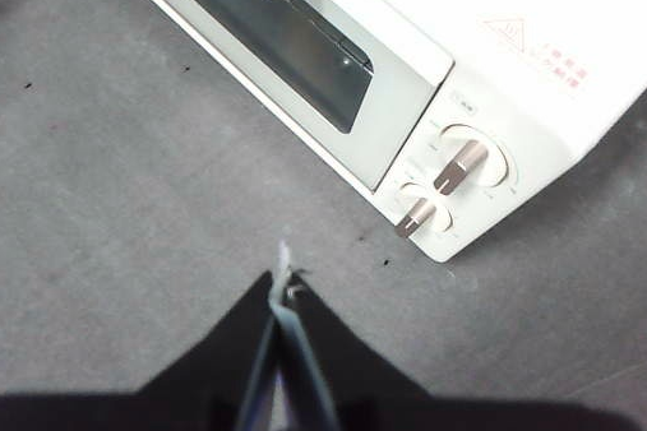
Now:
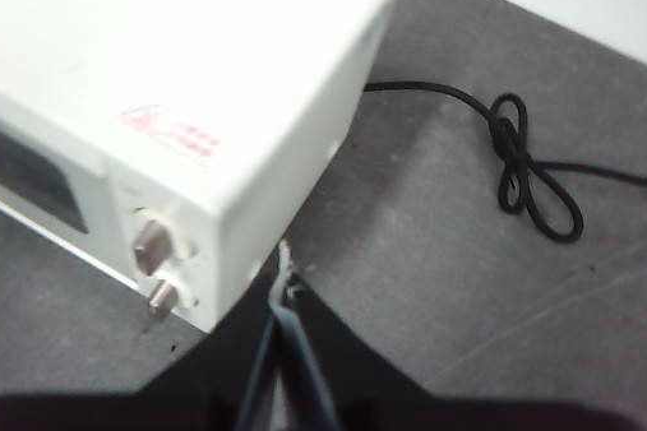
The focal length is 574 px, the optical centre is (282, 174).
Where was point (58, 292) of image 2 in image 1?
[283, 181]
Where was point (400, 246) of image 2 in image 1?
[631, 220]
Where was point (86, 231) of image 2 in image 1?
[347, 131]
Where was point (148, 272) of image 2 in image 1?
[443, 189]
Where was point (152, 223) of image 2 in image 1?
[474, 143]
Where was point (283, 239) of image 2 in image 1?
hidden
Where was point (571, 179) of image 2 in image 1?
out of view
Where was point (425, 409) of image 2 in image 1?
on the gripper
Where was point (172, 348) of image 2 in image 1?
[385, 263]
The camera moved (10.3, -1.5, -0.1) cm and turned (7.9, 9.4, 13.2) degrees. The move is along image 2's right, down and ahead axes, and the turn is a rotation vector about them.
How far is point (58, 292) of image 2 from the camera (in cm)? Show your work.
In image 1: (283, 181)
Lens distortion: small
Without the rotation = (283, 181) rotated by (-7.9, -9.4, -13.2) degrees = (199, 271)
Shift in x = 199 − 58 = 141 px
Pixels from centre = 199 − 282 = -83 px
Depth = (focal length × move right − pixels from centre × move ahead) ÷ shift = (574 × 10.3 − (-83) × (-0.1)) ÷ 141 = (5912.2 − 8.3) ÷ 141 = 5903.9 ÷ 141 = 41.9 cm
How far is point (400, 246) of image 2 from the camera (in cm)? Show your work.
In image 1: (631, 220)
Lens distortion: small
Without the rotation = (631, 220) rotated by (-7.9, -9.4, -13.2) degrees = (526, 228)
Shift in x = 526 − 400 = 126 px
Pixels from centre = 526 − 282 = 244 px
Depth = (focal length × move right − pixels from centre × move ahead) ÷ shift = (574 × 10.3 − 244 × (-0.1)) ÷ 126 = (5912.2 − (-24.4)) ÷ 126 = 5936.6 ÷ 126 = 47.1 cm
